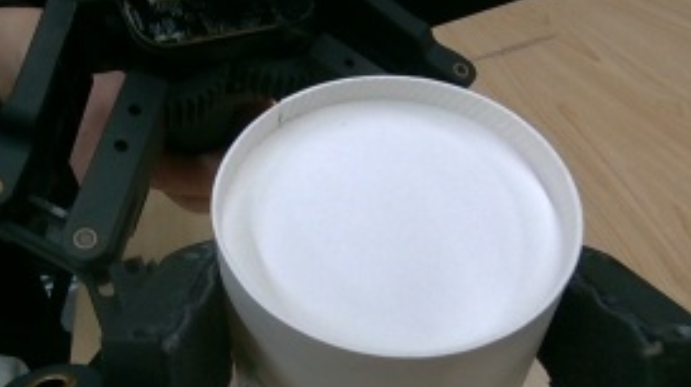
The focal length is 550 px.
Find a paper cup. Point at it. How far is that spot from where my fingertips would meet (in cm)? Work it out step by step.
Where the fingertips would meet: pixel (381, 282), depth ≈ 11.2 cm
Paper cup: pixel (396, 208), depth ≈ 8.3 cm
Ahead = object depth - fingertip depth = 8.3 - 11.2 = -2.9 cm
Right of the fingertips ≈ 0.0 cm
Down from the fingertips ≈ -1.3 cm
Straight-line distance = √(ahead² + right² + down²) = √((-2.9)² + 0.0² + (-1.3)²) = 3.2 cm
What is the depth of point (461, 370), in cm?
7.0
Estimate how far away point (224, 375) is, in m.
0.09
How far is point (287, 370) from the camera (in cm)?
7.6
